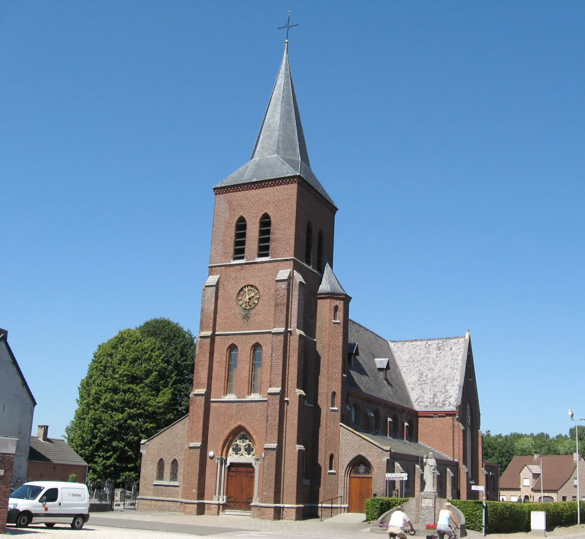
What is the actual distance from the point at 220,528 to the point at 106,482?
24.5 m

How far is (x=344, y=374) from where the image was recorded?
40.3 metres

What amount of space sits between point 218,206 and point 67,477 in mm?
22917

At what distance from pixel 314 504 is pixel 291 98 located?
25681 millimetres

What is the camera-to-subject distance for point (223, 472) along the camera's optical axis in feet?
124

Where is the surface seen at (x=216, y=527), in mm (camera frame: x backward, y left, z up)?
(-31562, 3477, -11795)

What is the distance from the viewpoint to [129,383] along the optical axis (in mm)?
50875

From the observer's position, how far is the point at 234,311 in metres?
40.4

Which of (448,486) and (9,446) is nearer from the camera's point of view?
(9,446)

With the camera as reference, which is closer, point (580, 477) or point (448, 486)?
point (448, 486)

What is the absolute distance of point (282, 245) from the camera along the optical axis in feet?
133

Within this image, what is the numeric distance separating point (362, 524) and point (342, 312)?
490 inches

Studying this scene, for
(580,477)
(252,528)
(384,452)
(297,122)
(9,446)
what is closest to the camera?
(9,446)

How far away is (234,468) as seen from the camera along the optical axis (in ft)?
124

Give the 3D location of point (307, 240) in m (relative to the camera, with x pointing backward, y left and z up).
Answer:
(-42.88, -0.93, 1.80)

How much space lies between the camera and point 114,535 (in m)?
23.4

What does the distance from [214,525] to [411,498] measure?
31.4 feet

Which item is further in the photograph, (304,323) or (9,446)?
(304,323)

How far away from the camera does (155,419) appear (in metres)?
50.7

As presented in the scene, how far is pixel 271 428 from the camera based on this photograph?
120 feet

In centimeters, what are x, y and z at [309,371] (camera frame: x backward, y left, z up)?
(-3962, -98, -584)

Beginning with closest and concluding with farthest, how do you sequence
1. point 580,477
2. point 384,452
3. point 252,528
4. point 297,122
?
point 252,528
point 384,452
point 297,122
point 580,477

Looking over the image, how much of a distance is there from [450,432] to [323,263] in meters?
16.8
